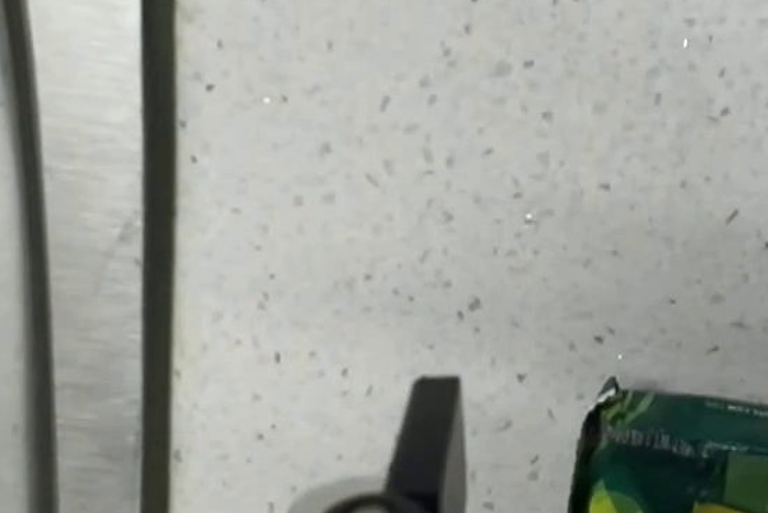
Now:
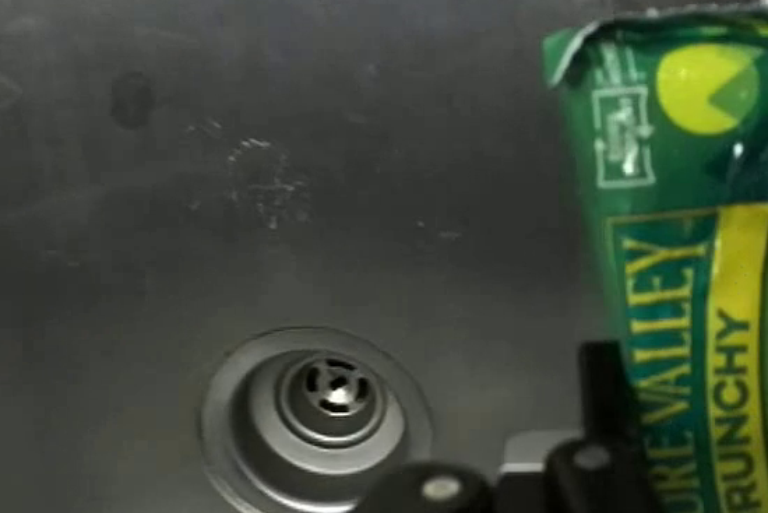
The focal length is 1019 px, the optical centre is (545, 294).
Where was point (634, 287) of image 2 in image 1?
moved
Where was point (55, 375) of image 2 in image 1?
out of view
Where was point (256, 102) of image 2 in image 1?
out of view
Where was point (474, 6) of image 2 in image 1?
out of view
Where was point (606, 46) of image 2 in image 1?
moved
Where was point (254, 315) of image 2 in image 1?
out of view
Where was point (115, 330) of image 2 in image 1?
out of view
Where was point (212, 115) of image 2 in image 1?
out of view
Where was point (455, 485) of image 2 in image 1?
on the gripper
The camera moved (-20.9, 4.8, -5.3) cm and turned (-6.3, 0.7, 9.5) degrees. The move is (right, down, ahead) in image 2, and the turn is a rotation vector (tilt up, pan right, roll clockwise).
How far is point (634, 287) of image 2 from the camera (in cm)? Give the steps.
In image 1: it moved, so can't triangulate
Estimated depth ≈ 14.4 cm
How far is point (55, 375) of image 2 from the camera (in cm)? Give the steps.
In image 1: out of view, so can't triangulate
Estimated depth ≈ 48.0 cm
